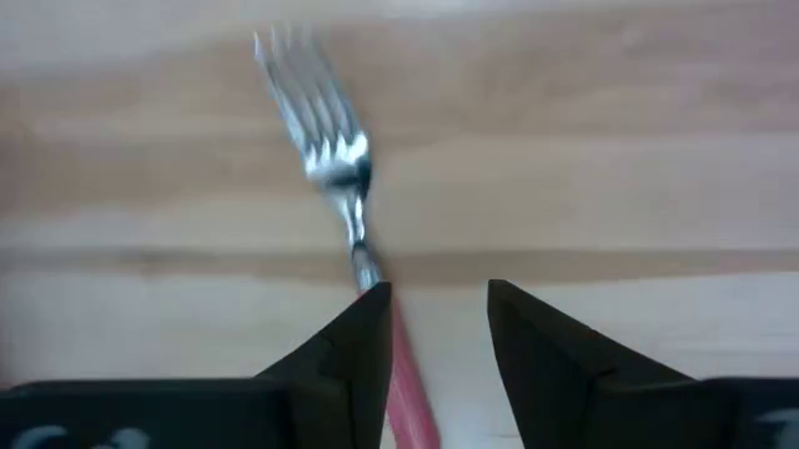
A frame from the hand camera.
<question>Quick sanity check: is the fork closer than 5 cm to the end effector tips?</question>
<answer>No.</answer>
